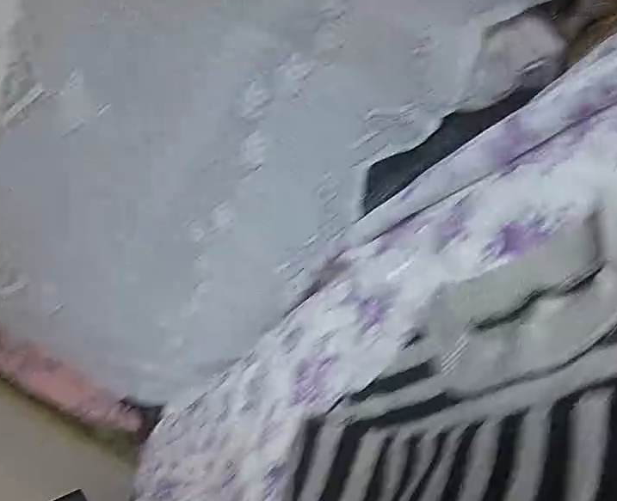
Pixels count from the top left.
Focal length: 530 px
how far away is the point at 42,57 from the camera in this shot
63.4 cm

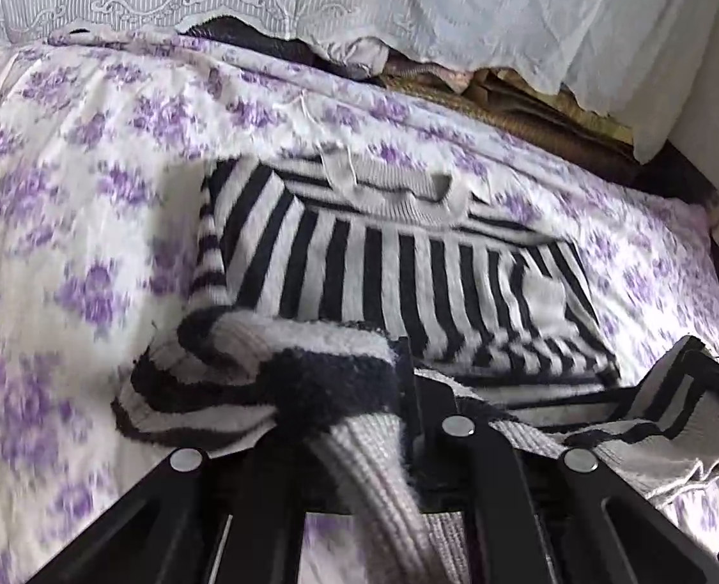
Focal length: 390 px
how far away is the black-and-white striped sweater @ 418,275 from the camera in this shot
30.5 cm

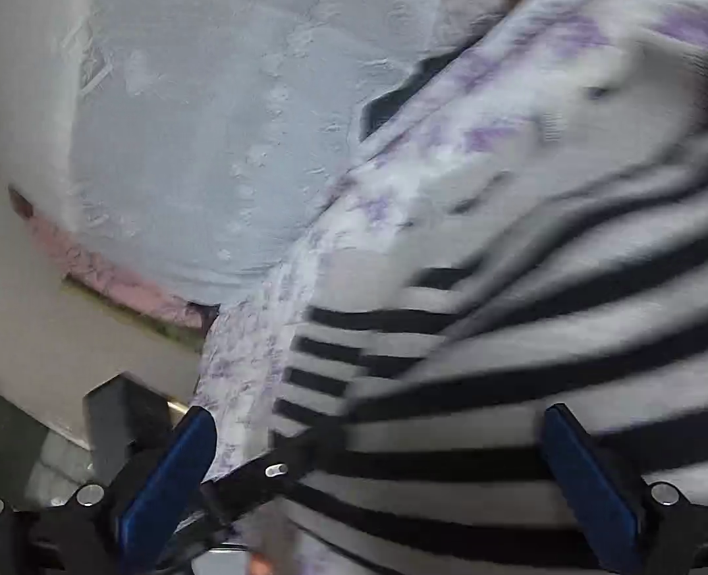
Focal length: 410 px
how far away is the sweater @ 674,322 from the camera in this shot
8.8 cm

